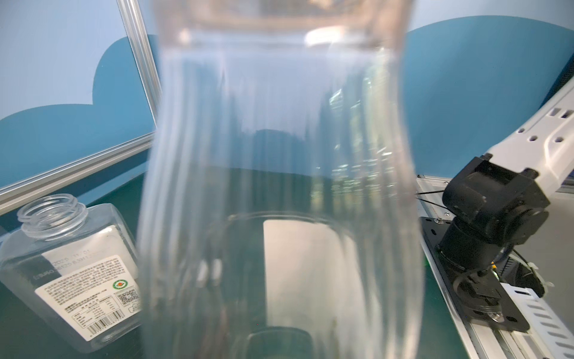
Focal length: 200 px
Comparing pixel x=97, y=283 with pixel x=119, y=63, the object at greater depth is pixel x=119, y=63.
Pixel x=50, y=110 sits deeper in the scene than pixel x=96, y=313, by 20.0 cm.
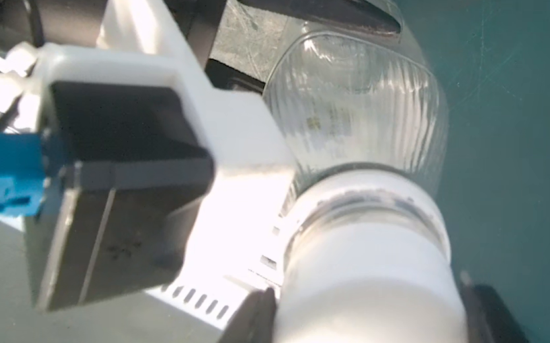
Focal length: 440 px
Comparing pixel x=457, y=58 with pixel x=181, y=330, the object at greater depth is pixel x=181, y=330.
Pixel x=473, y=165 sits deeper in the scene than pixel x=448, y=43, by 4.7 cm.
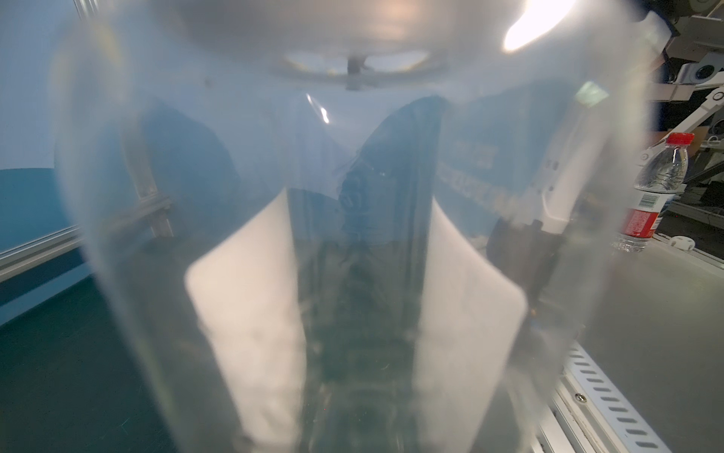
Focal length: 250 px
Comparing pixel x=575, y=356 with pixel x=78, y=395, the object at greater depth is pixel x=575, y=356.
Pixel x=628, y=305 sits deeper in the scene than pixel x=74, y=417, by 16.5 cm.
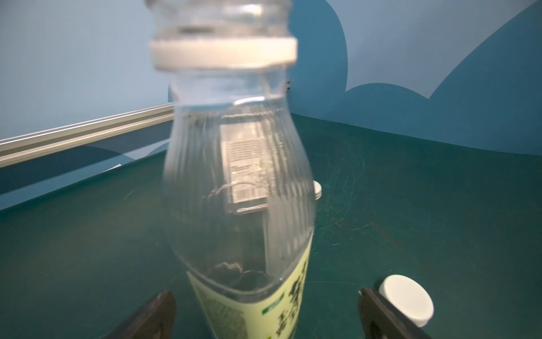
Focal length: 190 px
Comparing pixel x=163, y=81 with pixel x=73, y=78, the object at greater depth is pixel x=163, y=81.
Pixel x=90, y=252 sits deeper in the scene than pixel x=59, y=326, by 5.9 cm.
